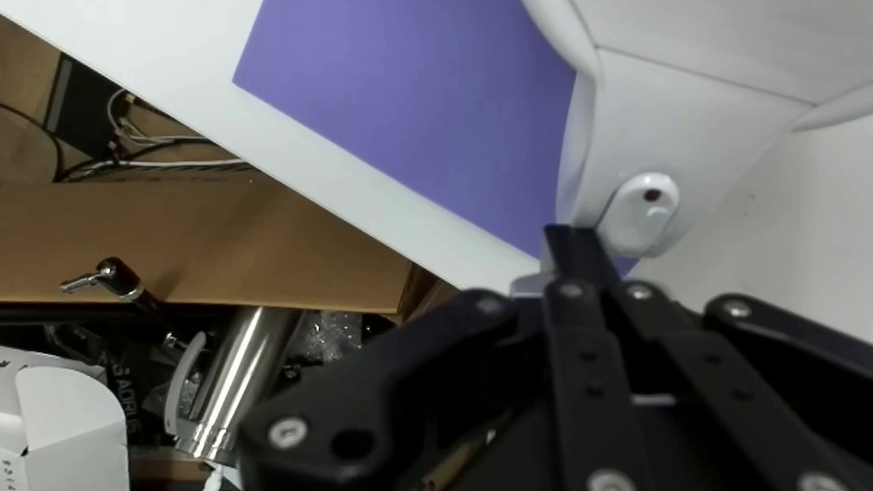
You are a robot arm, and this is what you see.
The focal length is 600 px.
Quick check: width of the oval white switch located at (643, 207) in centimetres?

1.8cm

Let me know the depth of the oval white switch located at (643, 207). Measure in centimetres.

16.0cm

